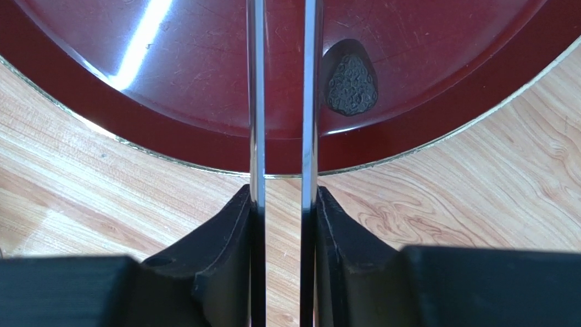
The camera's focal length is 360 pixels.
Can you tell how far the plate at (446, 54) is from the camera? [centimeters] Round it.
17 centimeters.

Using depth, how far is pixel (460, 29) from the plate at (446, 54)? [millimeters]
12 millimeters.

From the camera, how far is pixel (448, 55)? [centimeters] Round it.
17 centimeters.

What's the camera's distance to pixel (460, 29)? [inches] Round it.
6 inches.

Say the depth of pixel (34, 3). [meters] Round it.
0.15 meters.

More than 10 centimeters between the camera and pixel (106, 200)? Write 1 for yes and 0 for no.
1

